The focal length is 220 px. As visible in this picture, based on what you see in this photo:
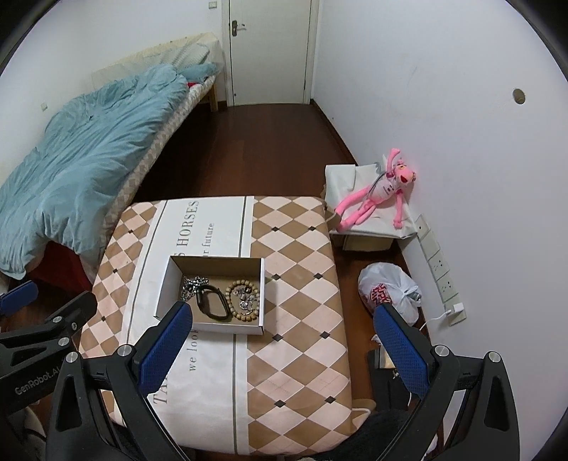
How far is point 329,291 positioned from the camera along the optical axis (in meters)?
0.413

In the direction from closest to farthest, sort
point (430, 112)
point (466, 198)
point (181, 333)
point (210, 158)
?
point (181, 333) < point (466, 198) < point (430, 112) < point (210, 158)

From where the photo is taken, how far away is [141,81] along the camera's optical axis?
45.64 inches

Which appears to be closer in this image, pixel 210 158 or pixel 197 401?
pixel 197 401

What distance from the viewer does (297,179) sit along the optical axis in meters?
1.322

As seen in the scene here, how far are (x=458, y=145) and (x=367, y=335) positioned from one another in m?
0.773

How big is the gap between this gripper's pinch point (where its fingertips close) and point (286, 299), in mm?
283

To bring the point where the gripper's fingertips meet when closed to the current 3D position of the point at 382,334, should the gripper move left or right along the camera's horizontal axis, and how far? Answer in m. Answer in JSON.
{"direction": "right", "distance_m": 0.049}

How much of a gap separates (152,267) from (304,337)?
0.351 meters

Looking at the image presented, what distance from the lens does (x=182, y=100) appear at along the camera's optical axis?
41.15 inches

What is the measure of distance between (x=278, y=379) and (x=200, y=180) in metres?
1.269

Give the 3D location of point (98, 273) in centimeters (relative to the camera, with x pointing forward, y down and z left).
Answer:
(40.0, 8.2, 45.8)

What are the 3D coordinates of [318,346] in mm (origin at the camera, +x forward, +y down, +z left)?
(350, 185, -63)

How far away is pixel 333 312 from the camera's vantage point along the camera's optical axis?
0.387m

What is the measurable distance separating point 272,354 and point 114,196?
2.141ft

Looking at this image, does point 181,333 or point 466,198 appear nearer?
point 181,333

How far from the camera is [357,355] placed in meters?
0.723

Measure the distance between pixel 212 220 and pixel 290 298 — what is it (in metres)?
0.266

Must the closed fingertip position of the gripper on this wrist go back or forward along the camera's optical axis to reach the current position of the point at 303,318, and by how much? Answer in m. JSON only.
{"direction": "forward", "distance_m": 0.251}

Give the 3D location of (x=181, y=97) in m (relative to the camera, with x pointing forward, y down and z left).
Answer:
(1.014, -0.874, 0.610)

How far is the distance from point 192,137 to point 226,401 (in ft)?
6.318

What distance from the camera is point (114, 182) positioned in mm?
527

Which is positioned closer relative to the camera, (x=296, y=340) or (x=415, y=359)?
(x=415, y=359)

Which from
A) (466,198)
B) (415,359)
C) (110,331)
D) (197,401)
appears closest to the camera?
(415,359)

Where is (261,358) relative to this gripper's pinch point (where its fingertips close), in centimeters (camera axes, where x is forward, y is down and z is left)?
(20.6, 16.4, 3.6)

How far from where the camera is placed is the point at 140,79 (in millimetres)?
1179

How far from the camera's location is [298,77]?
1875mm
